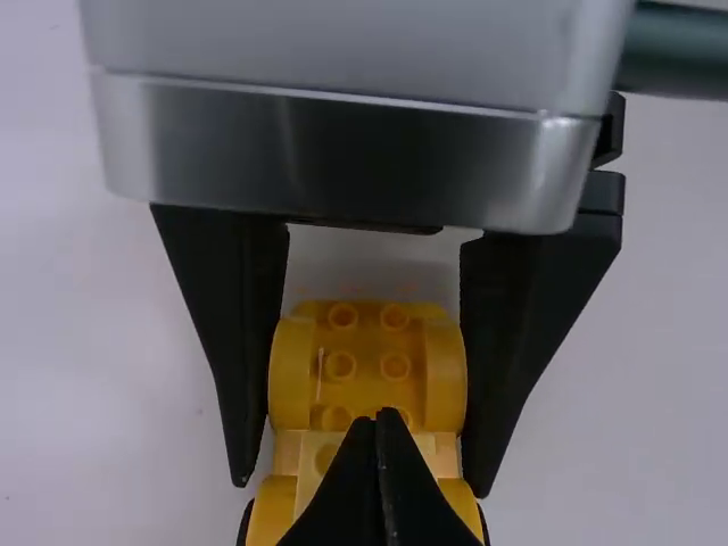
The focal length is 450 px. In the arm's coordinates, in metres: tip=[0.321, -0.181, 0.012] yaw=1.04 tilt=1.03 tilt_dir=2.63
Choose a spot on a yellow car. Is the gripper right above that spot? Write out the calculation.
Yellow car: at (365, 365)
Where the gripper would land: (379, 477)
Offset right in the picture ≈ -0.003 m
Offset up in the picture ≈ 0.024 m
Picture right, in the arm's axes = (cos(yaw), sin(yaw)) = (cos(1.04), sin(1.04)) = (0.506, 0.862)
Picture up, in the arm's axes = (-sin(yaw), cos(yaw)) = (-0.862, 0.506)
Move = offset right · picture right + offset up · picture up = -0.003 · (0.506, 0.862) + 0.024 · (-0.862, 0.506) = (-0.022, 0.010) m
New position = tip + move = (0.321, -0.181) + (-0.022, 0.010) = (0.299, -0.171) m
Length of the move = √((-0.022)² + 0.010²) = 0.024 m
Lined up (within 0.02 m)? 0.024 ≥ 0.02, so no
